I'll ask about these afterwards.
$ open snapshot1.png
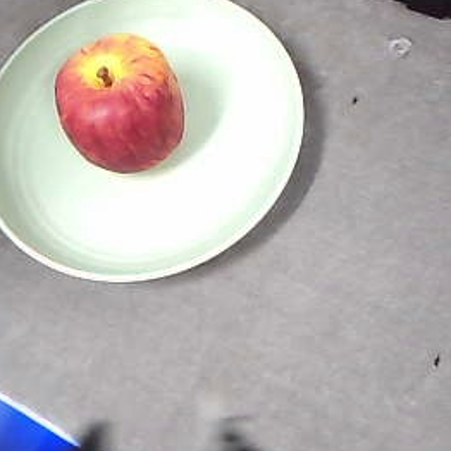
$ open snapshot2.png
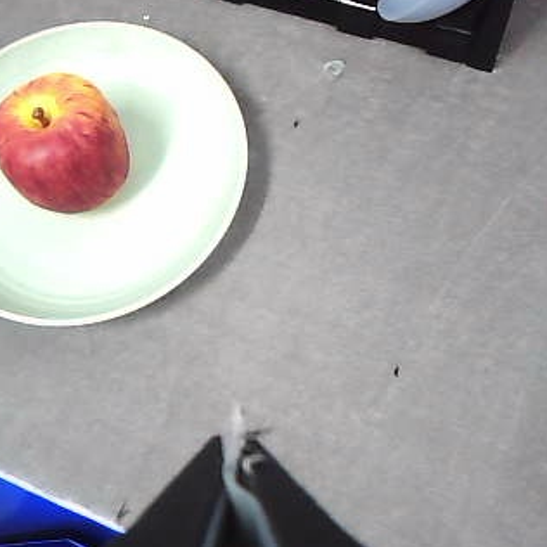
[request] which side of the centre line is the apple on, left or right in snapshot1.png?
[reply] Left
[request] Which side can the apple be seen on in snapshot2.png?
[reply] Left
